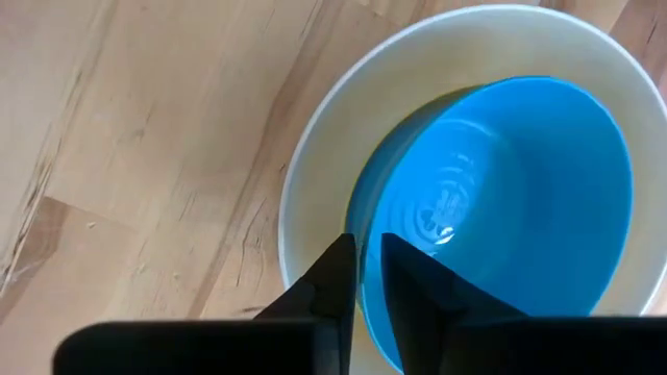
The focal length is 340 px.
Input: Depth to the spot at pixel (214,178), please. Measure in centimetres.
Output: 16.3 centimetres, roughly.
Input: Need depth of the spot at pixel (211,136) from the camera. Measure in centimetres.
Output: I'd say 15.9 centimetres.
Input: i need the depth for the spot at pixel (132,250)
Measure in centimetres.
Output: Estimated at 16.3 centimetres.
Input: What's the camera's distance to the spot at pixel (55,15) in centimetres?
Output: Approximately 14.2 centimetres.
